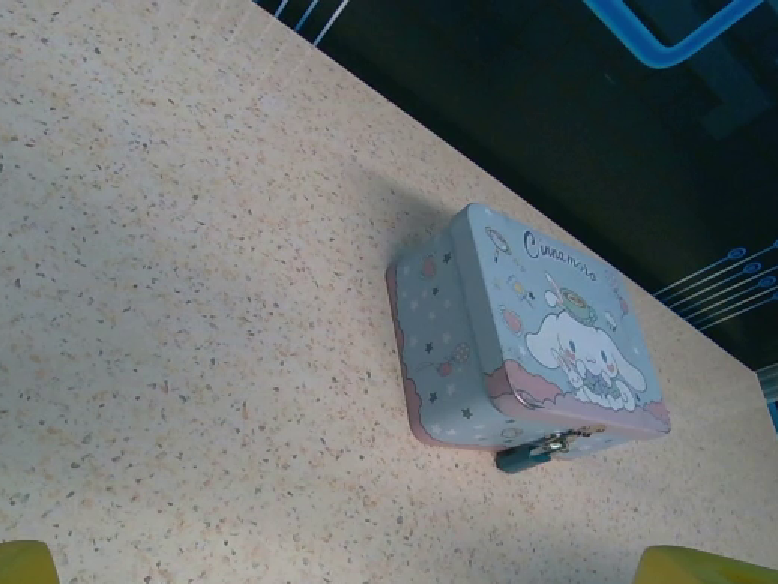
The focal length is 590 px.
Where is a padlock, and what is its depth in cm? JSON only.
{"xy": [533, 451], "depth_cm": 36.1}
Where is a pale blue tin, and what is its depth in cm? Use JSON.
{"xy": [530, 338], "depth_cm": 32.0}
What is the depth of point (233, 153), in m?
0.349
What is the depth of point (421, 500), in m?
0.328
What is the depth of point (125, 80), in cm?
32.1
